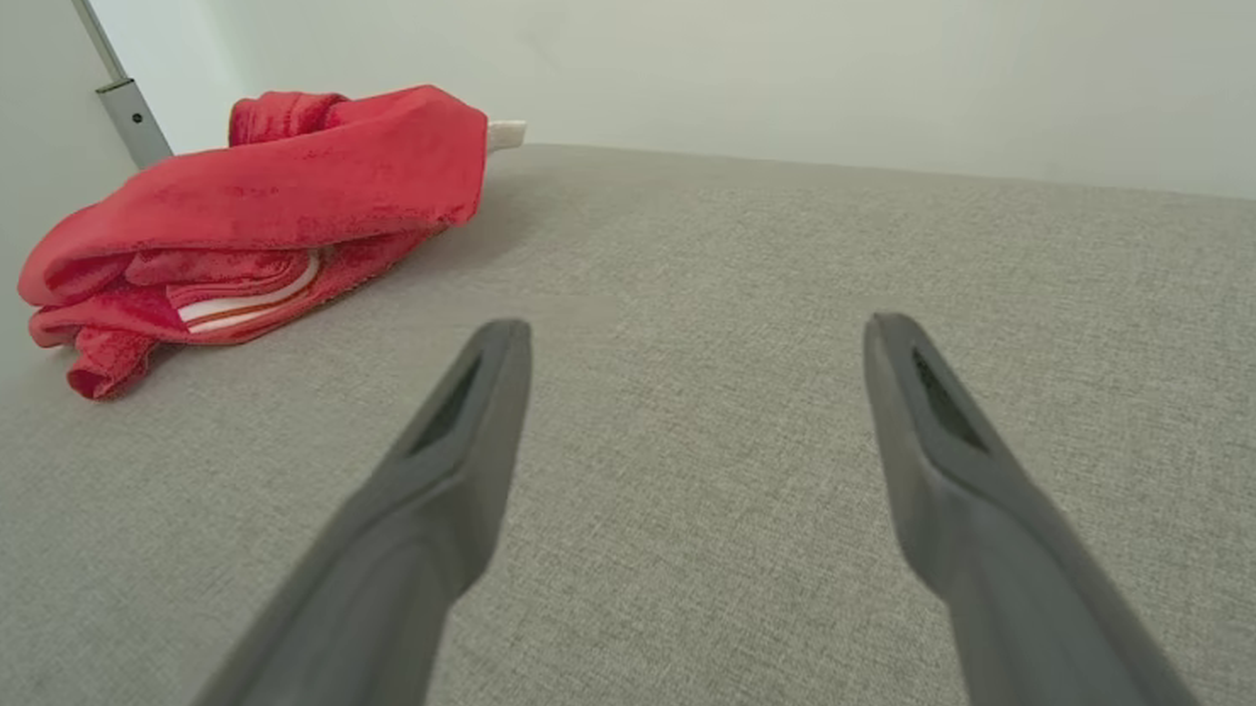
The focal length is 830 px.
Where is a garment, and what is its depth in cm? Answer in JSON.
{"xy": [267, 212], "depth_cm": 36.4}
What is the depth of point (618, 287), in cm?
35.4
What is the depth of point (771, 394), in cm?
27.2
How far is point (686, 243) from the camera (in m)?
0.379
